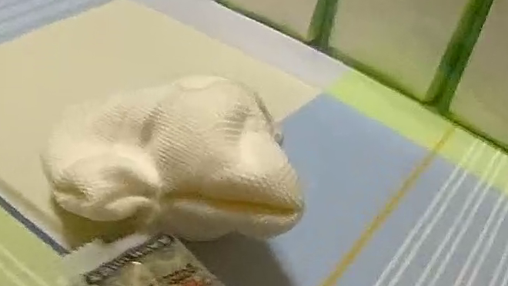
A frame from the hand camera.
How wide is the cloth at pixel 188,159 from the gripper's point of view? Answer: 5.0 cm
